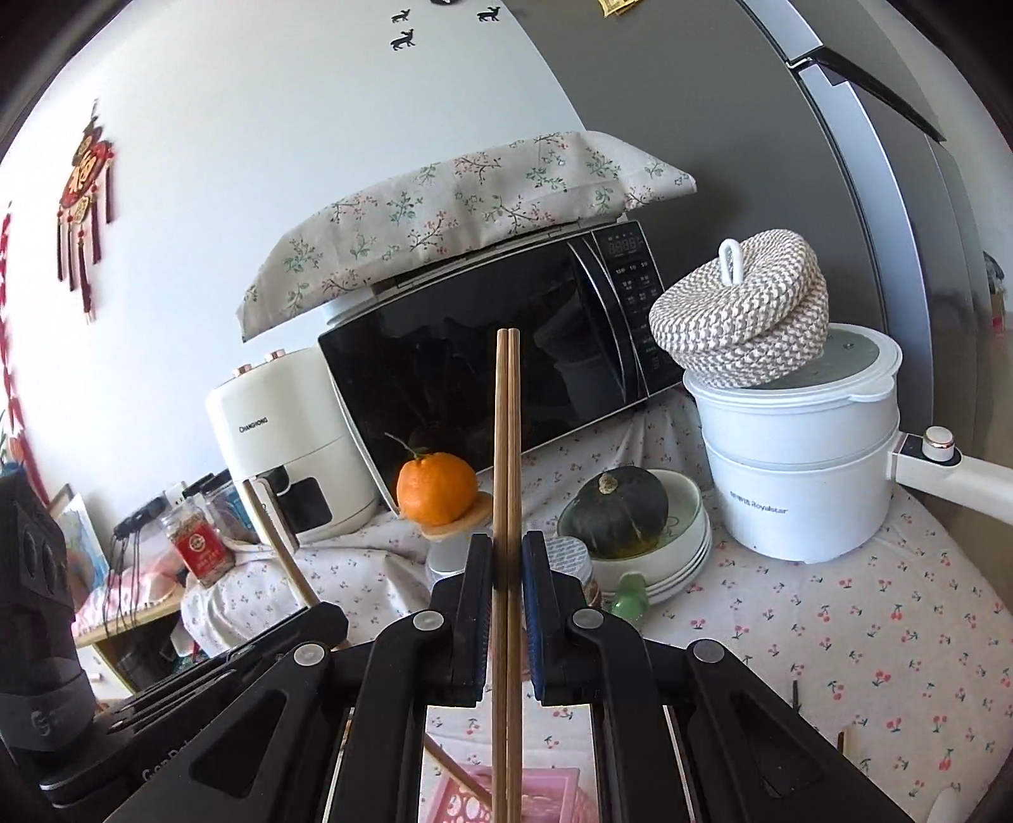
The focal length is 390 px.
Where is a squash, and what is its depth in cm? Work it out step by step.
Pixel: (437, 487)
Edge pixels: (396, 485), (477, 493)
Size in the image = √((477 − 396)² + (493 − 485)²) = 81 px
Physical size ≈ 8.2 cm
Distance from the camera = focal length × physical size ÷ size in the image = 390 × 8.2 ÷ 81 = 39.5 cm
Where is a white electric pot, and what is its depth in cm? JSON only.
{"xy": [807, 452], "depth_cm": 23.8}
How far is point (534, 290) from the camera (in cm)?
45.2
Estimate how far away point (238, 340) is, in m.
0.68
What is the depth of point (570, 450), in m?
0.55
